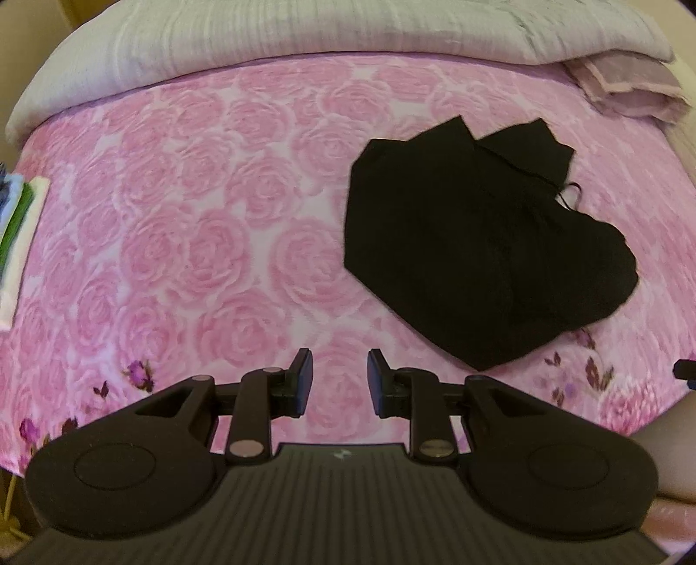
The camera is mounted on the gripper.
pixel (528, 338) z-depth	33 centimeters
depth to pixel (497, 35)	52 centimeters
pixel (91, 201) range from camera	45 centimeters
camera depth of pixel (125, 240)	43 centimeters
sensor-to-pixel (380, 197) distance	42 centimeters
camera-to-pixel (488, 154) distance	49 centimeters
